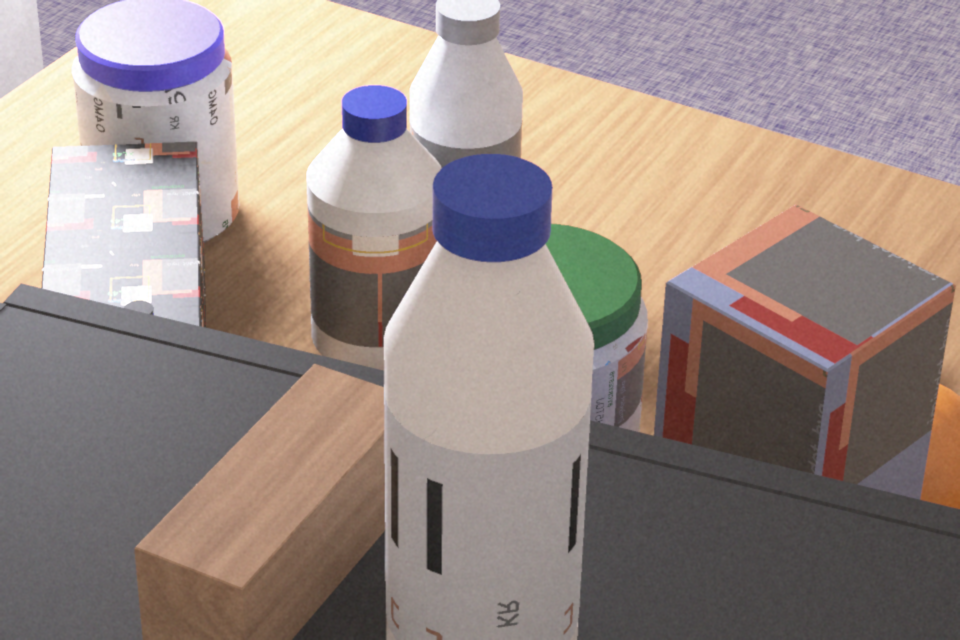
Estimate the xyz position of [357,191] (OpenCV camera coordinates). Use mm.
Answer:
(-56, -59, 1067)

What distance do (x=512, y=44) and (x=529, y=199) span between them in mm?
2477

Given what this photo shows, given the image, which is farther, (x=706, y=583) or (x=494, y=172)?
(x=706, y=583)

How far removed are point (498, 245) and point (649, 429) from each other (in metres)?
0.521

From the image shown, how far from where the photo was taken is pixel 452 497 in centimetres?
61.0

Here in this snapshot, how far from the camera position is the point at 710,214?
123.6cm

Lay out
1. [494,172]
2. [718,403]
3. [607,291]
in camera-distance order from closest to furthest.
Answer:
[494,172] < [718,403] < [607,291]

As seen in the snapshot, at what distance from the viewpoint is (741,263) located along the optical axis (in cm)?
86.4

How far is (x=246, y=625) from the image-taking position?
0.648 m

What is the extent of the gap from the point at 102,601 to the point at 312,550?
0.222 feet

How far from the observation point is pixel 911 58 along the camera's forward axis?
3.023 m

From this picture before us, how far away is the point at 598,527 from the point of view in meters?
0.721

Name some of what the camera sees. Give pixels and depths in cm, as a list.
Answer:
- bottle (367, 224): 107.0 cm
- jar (162, 90): 114.1 cm

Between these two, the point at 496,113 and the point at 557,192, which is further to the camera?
the point at 557,192

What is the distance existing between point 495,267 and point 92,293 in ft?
1.615

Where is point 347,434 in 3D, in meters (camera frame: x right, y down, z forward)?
(-0.039, 0.034, 0.693)

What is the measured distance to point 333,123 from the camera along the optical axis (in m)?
1.304

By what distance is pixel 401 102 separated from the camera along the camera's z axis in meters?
1.068
